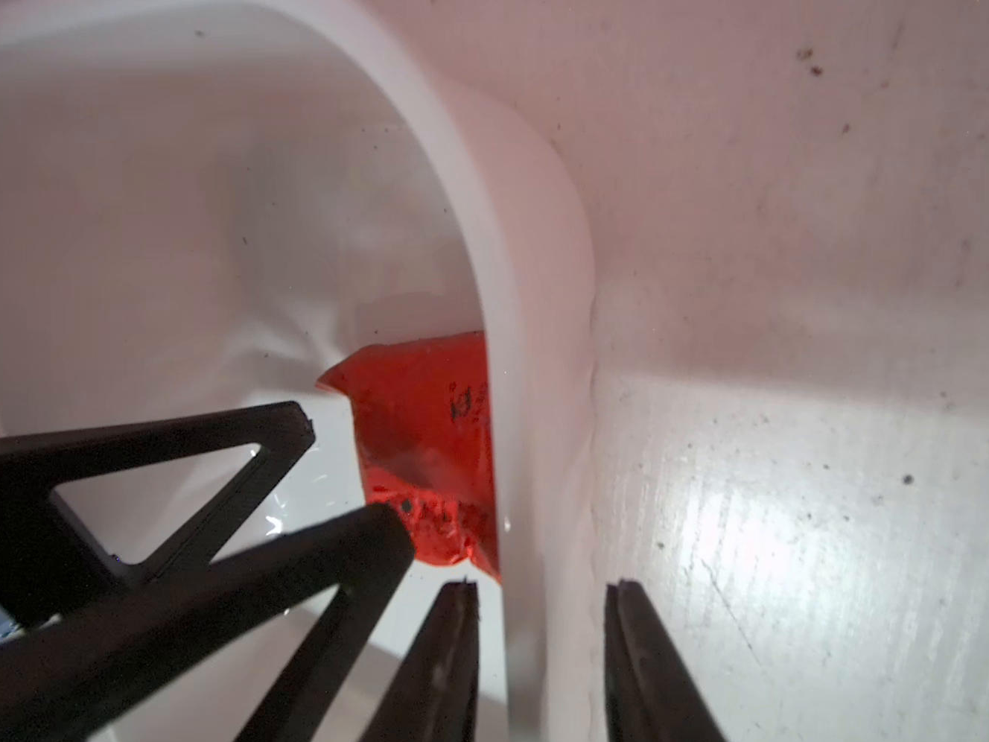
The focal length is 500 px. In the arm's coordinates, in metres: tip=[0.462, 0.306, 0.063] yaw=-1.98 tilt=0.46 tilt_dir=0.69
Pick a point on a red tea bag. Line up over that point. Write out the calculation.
Red tea bag: pixel (418, 388)
Spot straight below the gripper: (558, 613)
Offset right in the picture ≈ -0.050 m
Offset up in the picture ≈ 0.025 m
Picture right, in the arm's axes = (cos(yaw), sin(yaw)) = (cos(-1.98), sin(-1.98)) = (-0.398, -0.917)
Picture up, in the arm's axes = (-sin(yaw), cos(yaw)) = (0.917, -0.398)
Move = offset right × picture right + offset up × picture up = -0.050 × (-0.398, -0.917) + 0.025 × (0.917, -0.398) = (0.043, 0.036) m
Goal = tip + move = (0.462, 0.306) + (0.043, 0.036) = (0.505, 0.342) m
Length of the move = √(0.043² + 0.036²) = 0.056 m
Already lined up (within 0.02 m)? 0.056 ≥ 0.02, so no
